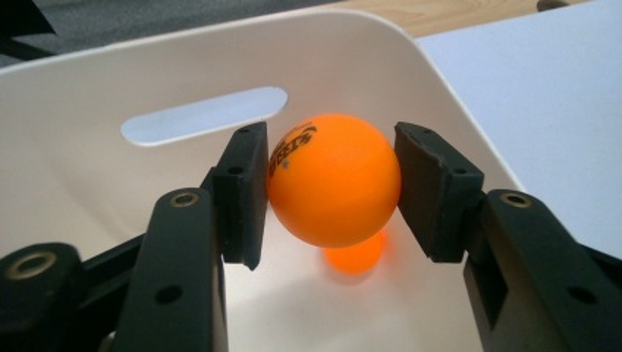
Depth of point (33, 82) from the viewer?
11.9 cm
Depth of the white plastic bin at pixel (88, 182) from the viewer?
16.7 cm
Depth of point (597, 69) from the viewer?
33.2 cm
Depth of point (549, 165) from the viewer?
27.8 cm
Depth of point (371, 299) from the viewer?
21.7 cm
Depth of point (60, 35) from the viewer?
122.3 cm
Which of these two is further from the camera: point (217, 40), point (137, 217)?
point (137, 217)
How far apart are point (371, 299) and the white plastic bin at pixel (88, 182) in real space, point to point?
18.5 cm
